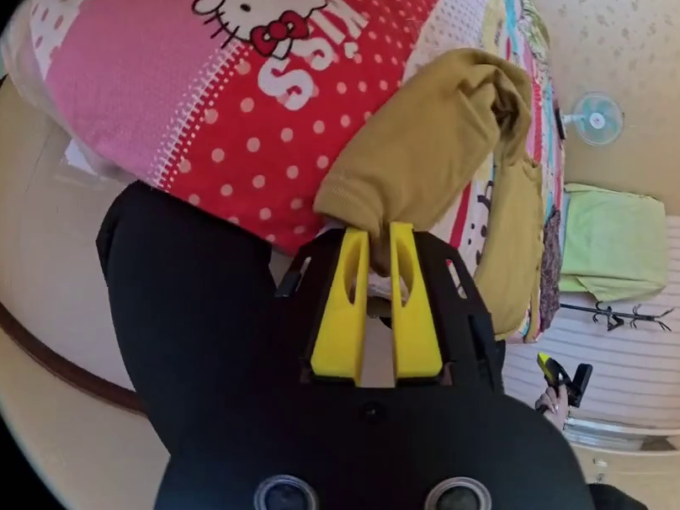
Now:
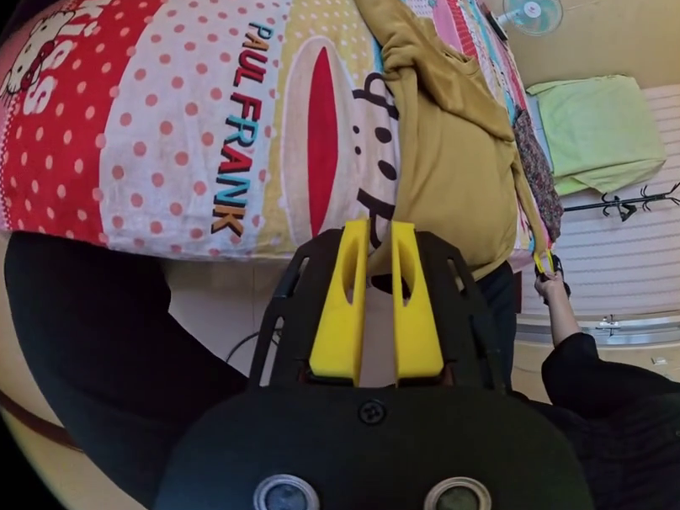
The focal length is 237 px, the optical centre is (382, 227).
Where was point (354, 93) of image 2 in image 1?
[477, 198]
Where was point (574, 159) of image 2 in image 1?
[583, 262]
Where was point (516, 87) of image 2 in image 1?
[557, 185]
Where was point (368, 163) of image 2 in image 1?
[470, 251]
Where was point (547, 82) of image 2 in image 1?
[584, 185]
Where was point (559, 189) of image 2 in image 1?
[561, 285]
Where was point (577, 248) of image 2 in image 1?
[560, 343]
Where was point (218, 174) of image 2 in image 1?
hidden
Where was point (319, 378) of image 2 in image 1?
on the gripper
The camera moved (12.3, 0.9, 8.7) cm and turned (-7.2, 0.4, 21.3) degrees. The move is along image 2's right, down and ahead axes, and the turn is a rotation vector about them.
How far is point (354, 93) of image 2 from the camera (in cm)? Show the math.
In image 1: (477, 198)
Lens distortion: too large to triangulate
Depth by eye ≈ 20.7 cm
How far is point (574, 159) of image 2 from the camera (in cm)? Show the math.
In image 1: (583, 262)
Lens distortion: too large to triangulate
Depth by eye ≈ 155.8 cm
